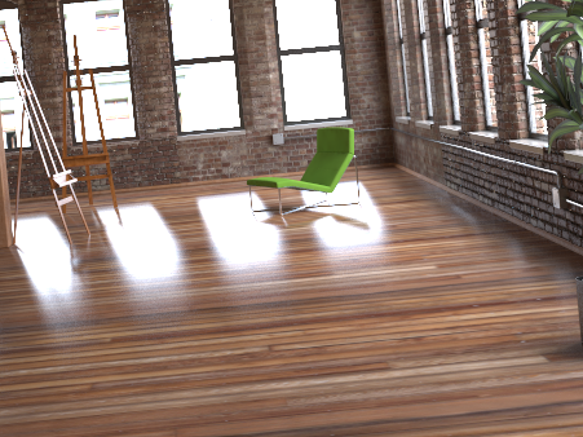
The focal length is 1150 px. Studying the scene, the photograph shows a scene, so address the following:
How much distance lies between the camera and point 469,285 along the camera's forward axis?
23.7 feet

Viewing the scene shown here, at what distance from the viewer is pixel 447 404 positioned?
484cm

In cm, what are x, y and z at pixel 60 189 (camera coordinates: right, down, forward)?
(-320, -40, 1572)

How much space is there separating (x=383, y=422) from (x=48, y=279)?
474 cm

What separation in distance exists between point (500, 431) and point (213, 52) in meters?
11.9

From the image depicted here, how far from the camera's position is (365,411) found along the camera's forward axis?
4.83m

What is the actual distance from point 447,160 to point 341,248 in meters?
3.48

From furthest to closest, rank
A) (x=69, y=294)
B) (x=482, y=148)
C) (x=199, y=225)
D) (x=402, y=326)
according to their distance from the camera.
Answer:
(x=199, y=225) → (x=482, y=148) → (x=69, y=294) → (x=402, y=326)

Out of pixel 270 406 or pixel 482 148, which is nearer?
pixel 270 406

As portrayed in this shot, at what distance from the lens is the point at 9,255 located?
34.1 feet

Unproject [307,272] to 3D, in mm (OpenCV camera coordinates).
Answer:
(106, 372, 8186)

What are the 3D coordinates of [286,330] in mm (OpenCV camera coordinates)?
(-32, 610, 6424)

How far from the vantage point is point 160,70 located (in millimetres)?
15610

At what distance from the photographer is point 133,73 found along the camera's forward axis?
1566 centimetres

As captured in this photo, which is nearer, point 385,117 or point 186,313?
point 186,313

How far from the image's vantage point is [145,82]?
51.2 ft

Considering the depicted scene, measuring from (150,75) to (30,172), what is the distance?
213 centimetres

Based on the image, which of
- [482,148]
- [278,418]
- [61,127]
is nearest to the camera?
[278,418]

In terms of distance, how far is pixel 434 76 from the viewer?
12.5 metres

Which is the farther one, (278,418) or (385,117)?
(385,117)

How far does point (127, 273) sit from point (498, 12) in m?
3.73

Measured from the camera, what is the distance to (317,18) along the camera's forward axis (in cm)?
1585

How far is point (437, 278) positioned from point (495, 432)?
313 cm
